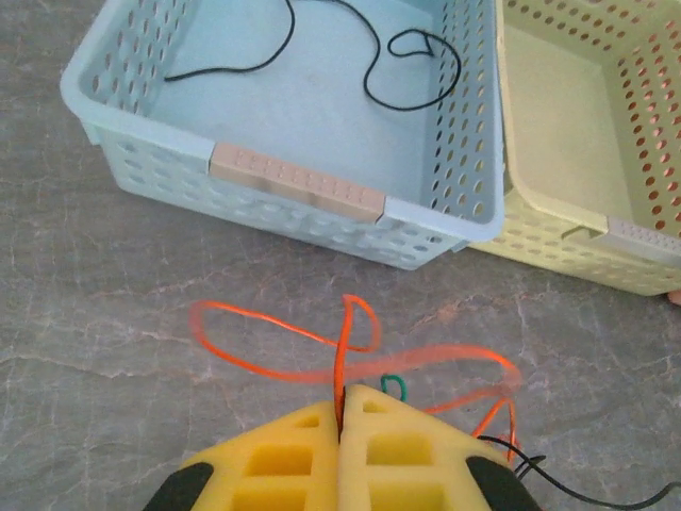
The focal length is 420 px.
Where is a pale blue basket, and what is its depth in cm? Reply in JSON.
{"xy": [429, 165], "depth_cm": 30.6}
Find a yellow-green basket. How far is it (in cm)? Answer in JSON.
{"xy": [590, 66], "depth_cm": 43.7}
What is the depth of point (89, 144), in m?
0.25
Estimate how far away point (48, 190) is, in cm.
23.2
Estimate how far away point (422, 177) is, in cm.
30.9
